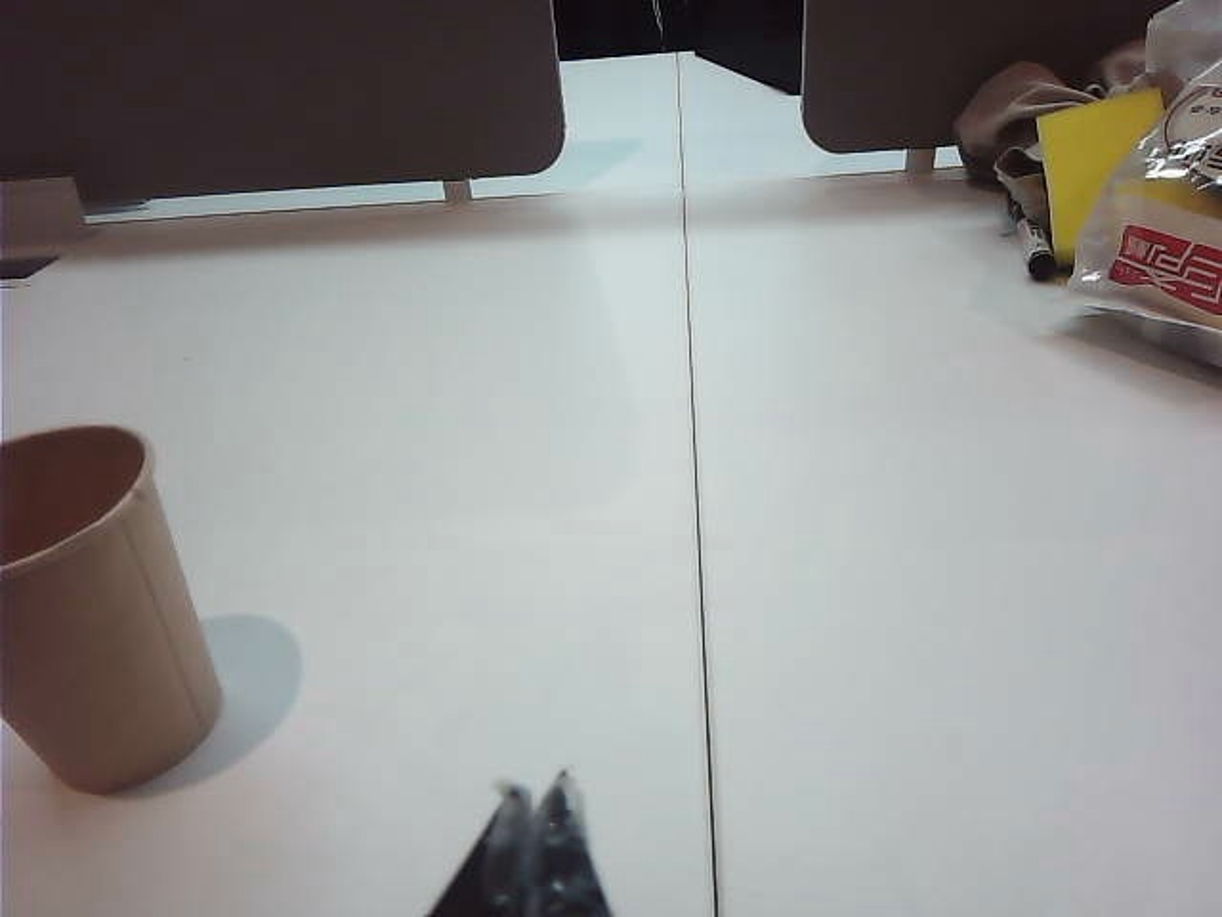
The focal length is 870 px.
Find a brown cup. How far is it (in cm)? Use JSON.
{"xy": [94, 608], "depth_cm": 23.2}
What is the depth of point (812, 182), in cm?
75.7
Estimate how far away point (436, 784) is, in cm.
26.1
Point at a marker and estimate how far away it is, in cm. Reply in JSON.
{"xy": [1032, 241], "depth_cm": 56.7}
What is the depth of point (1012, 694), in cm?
27.2
